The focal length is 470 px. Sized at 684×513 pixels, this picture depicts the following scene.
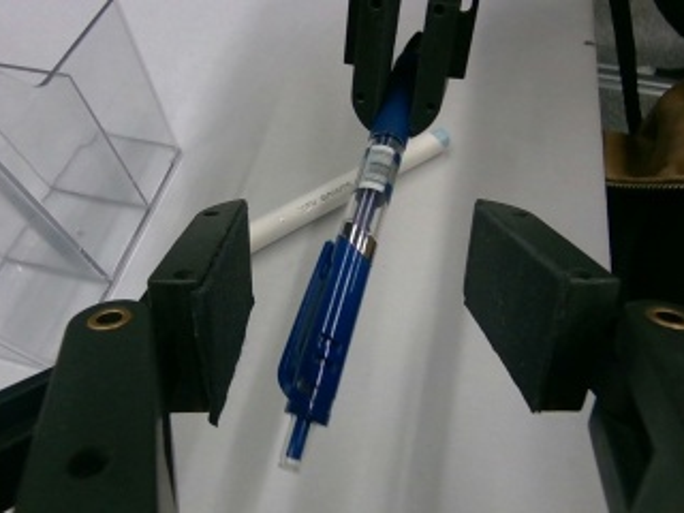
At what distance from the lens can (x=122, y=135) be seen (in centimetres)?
19.1

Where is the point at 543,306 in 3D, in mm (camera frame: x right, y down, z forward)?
(34, 9, 80)

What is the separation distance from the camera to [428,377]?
18.5 centimetres

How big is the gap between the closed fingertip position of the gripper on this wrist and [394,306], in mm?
92

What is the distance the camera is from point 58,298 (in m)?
0.175

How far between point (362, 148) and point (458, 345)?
11.3 centimetres

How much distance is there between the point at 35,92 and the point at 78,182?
0.037 m

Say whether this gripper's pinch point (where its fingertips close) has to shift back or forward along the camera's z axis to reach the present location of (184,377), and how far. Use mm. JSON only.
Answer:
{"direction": "back", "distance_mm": 34}

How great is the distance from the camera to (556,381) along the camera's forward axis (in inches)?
3.19

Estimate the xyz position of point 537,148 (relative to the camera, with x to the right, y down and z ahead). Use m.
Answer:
(0.101, -0.056, 0.243)

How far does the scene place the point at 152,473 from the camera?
47 millimetres

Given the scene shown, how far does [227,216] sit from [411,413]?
0.383 feet

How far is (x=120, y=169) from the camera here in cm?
19.5

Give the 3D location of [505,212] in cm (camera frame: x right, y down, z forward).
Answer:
(3.5, -0.9, 10.0)

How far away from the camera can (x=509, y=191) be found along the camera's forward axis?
0.230 meters

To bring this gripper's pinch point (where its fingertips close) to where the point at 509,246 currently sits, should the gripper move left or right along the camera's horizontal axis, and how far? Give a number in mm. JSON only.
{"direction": "right", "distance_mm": 26}

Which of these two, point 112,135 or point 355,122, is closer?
point 112,135

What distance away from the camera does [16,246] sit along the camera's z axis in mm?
149

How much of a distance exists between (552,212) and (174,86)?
22.0 cm

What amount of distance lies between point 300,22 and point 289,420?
24.5 cm

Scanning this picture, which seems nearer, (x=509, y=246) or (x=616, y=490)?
(x=616, y=490)

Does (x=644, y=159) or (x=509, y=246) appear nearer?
(x=509, y=246)

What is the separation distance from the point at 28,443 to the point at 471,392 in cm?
15.3

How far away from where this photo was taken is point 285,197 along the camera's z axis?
9.03 inches

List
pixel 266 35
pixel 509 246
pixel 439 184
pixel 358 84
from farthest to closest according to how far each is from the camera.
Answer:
pixel 266 35
pixel 439 184
pixel 358 84
pixel 509 246

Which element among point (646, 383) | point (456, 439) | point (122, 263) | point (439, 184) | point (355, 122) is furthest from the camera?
point (355, 122)

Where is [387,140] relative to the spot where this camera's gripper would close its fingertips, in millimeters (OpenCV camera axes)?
(7, -37, 27)
